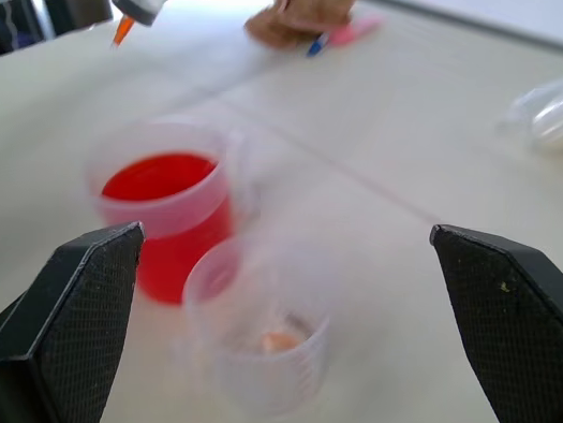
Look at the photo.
How far from the camera would you say the small cup at (261, 330) is? Measure in cm. Answer in JSON. -> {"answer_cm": 27.5}
How far from the camera would you say the spot at (342, 372) is? Measure in cm. Answer in JSON. -> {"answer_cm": 24.9}
How far from the camera would you say the spot at (526, 133) is? Measure in cm. Answer in JSON. -> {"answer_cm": 42.0}
How far from the camera would you say the spot at (92, 268) is? Measure in cm. Answer in JSON. -> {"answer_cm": 7.1}
How far from the camera would you say the spot at (500, 129) is? Measure in cm. Answer in JSON. -> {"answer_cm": 43.1}
How far from the camera would you say the spot at (417, 207) is? Measure in cm. Answer in JSON. -> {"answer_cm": 35.7}
Report the depth value at the spot at (523, 322). Measure in cm. Answer in JSON. -> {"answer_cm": 7.1}
